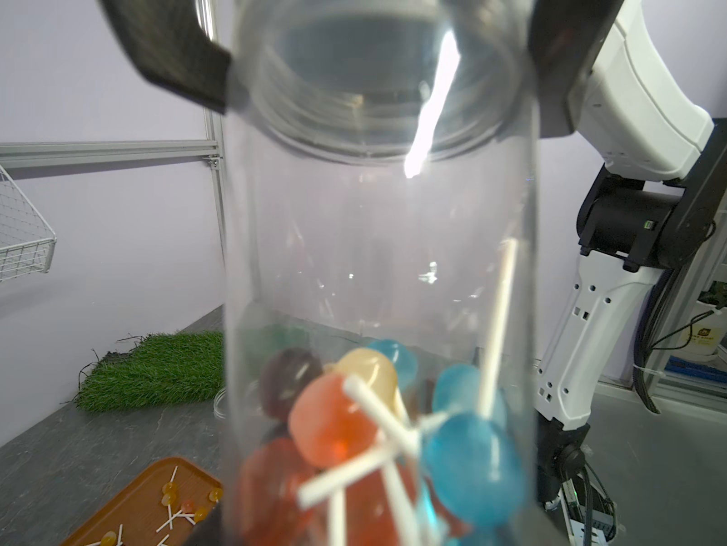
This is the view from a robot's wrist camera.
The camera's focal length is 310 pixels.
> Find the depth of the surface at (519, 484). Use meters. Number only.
0.078
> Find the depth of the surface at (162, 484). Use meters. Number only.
0.418
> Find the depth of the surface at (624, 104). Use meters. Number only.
0.218
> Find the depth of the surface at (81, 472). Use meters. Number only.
0.435
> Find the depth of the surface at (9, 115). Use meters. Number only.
0.428
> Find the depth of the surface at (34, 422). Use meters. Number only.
0.513
